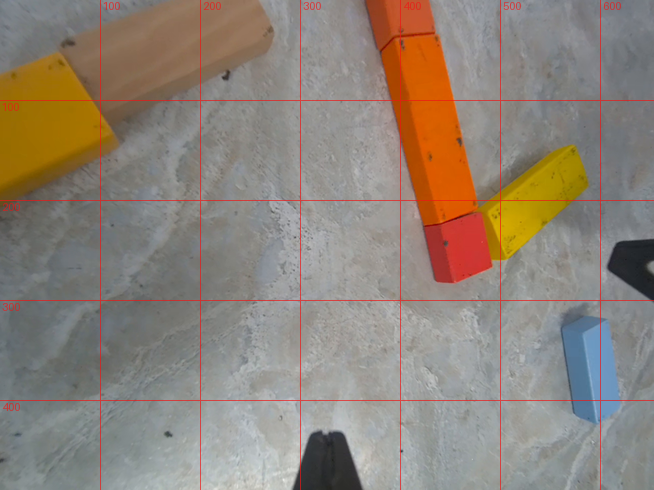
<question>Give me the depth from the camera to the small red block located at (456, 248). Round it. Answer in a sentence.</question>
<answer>I'd estimate 18 cm.</answer>
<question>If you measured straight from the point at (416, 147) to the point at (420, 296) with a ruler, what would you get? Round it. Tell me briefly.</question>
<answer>Looks like 7 cm.</answer>
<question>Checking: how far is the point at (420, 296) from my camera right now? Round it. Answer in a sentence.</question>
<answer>Its depth is about 19 cm.</answer>
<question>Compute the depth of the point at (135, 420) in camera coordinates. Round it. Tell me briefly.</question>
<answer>Depth: 13 cm.</answer>
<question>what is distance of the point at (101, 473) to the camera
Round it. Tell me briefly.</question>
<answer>Around 13 cm.</answer>
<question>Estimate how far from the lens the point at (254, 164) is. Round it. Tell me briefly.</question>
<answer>Roughly 15 cm.</answer>
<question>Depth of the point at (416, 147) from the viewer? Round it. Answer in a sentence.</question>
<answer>That's 17 cm.</answer>
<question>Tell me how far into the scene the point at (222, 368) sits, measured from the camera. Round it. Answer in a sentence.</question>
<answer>That's 14 cm.</answer>
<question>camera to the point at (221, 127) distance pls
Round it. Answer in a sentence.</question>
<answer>Its depth is about 15 cm.</answer>
